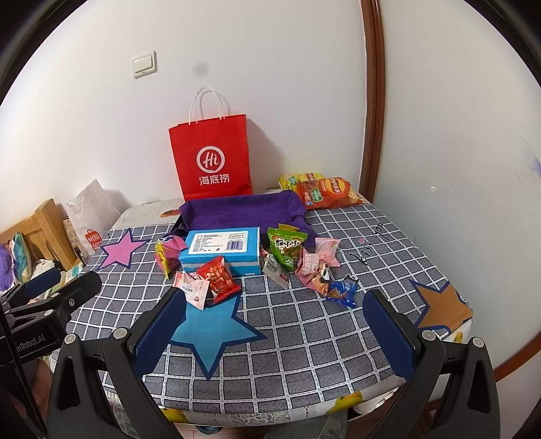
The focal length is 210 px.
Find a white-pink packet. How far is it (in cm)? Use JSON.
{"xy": [193, 290], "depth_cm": 33.8}
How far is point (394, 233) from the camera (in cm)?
49.6
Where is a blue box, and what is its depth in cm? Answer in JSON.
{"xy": [223, 248], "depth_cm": 38.2}
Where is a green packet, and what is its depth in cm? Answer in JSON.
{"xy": [286, 250], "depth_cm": 36.2}
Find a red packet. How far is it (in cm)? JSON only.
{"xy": [218, 277], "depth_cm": 35.1}
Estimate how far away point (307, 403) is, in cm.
19.7
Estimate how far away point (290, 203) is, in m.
0.594
